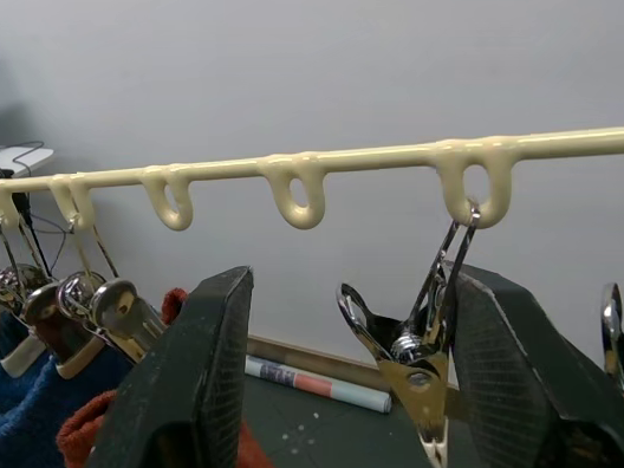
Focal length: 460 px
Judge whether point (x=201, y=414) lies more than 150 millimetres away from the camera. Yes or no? No
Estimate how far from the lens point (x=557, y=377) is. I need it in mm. 65 millimetres
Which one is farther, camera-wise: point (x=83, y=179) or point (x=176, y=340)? Point (x=83, y=179)
